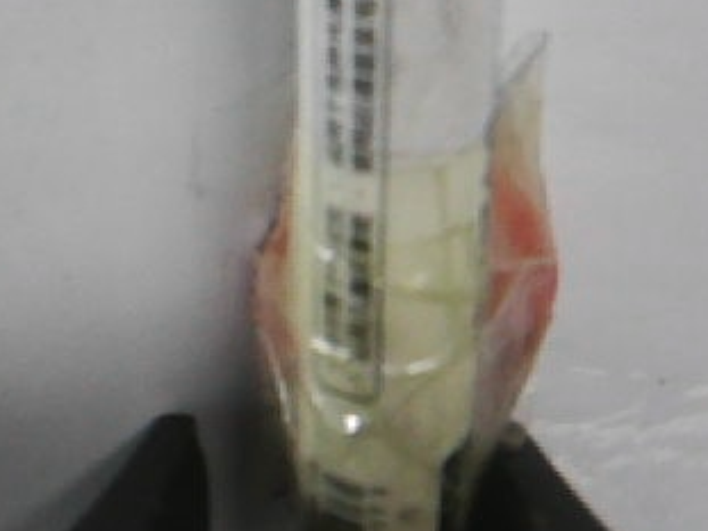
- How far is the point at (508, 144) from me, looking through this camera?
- 10.4 centimeters, roughly.
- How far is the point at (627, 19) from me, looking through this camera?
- 10.6 centimeters, roughly.
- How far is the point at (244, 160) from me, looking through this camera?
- 10.7 centimeters, roughly.
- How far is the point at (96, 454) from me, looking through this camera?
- 11.9 centimeters, roughly.
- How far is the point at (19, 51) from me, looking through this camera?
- 9.9 centimeters, roughly.
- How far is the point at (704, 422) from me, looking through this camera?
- 13.1 centimeters, roughly.
